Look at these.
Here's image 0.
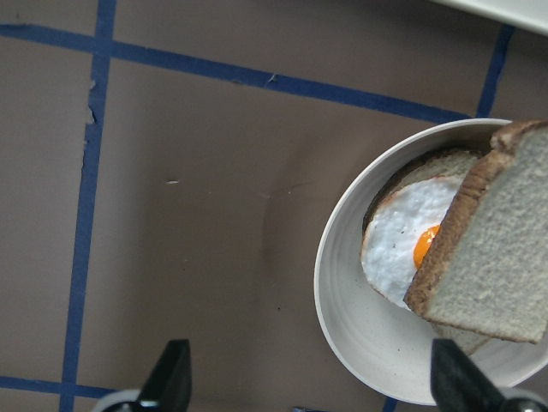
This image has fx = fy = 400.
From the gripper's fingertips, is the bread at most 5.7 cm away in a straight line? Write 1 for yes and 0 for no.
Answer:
0
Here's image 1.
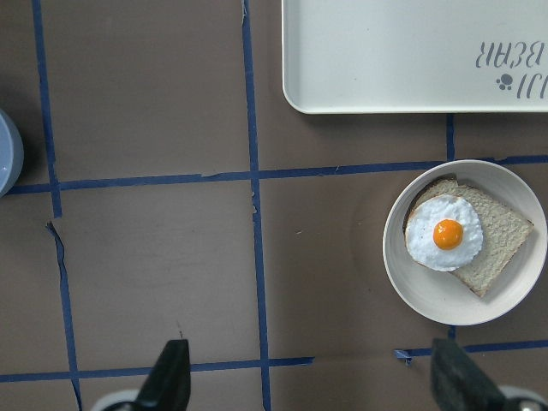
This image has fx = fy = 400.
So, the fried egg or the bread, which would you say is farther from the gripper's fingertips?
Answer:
bread
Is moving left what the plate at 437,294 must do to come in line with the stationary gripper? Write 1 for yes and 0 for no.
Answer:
1
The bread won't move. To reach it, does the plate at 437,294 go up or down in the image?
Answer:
up
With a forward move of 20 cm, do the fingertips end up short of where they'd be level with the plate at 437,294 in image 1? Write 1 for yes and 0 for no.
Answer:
1
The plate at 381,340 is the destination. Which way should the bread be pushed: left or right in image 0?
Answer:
left
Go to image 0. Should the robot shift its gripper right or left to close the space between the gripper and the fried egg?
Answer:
right
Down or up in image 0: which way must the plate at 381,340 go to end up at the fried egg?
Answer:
up
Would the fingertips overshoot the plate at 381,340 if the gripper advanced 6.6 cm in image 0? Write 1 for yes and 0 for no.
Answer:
0
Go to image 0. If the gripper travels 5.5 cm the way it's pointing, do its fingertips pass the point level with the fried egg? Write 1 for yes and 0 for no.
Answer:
0
